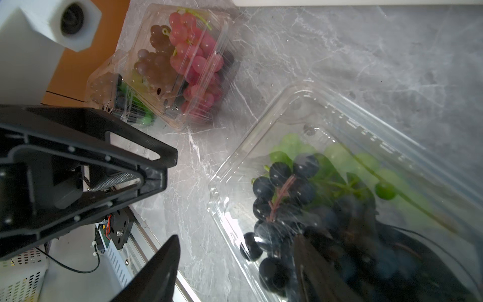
Q: Which way is the container near (385,210), left or right of the gripper jaws?
A: right
Q: What's the remaining forward stroke to the container near (385,210)? (in cm) Leave out the unit.
A: 4.1
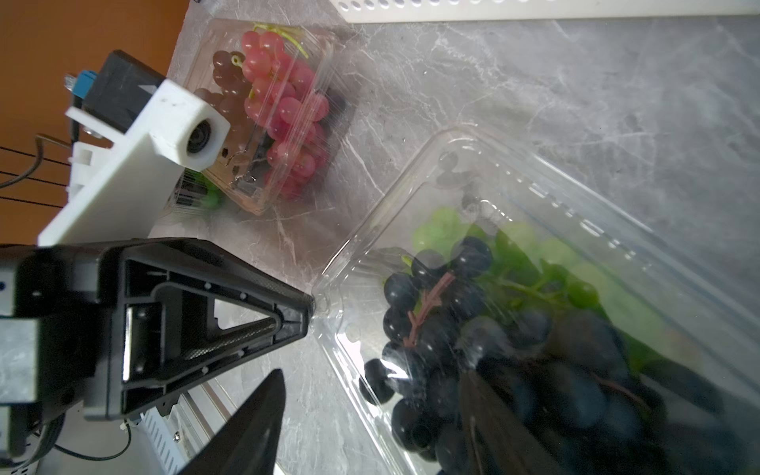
Q: Which way is the container near (621,373), left or right of the gripper jaws?
A: right
